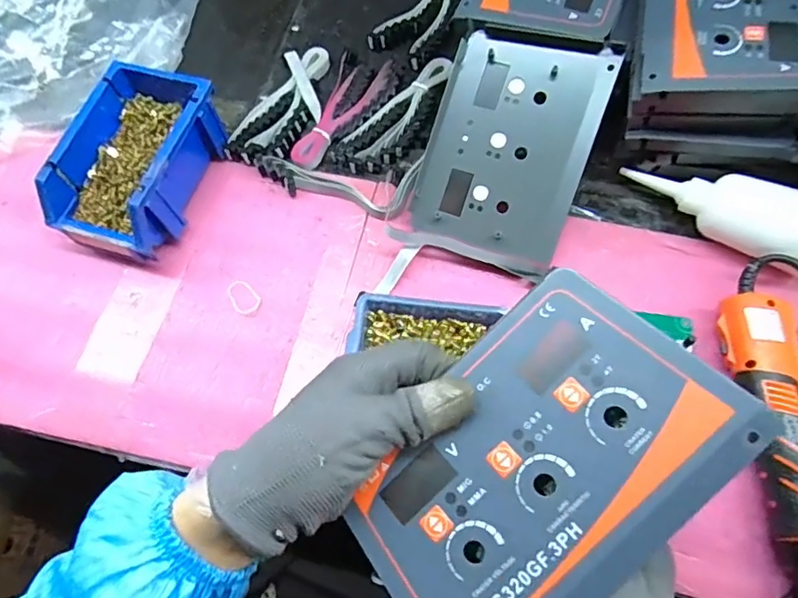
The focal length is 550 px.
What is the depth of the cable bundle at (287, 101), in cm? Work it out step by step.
Edges: (325, 49), (248, 165)
Actual size ≈ 13.9 cm
Apparent size = √((325 − 248)² + (165 − 49)²) = 139 px
Depth = focal length × actual size ÷ apparent size = 550 × 13.9 ÷ 139 = 55.0 cm
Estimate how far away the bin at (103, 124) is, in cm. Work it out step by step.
Edges: (175, 72), (86, 245)
Actual size ≈ 17.4 cm
Apparent size = √((175 − 86)² + (245 − 72)²) = 195 px
Depth = focal length × actual size ÷ apparent size = 550 × 17.4 ÷ 195 = 49.1 cm
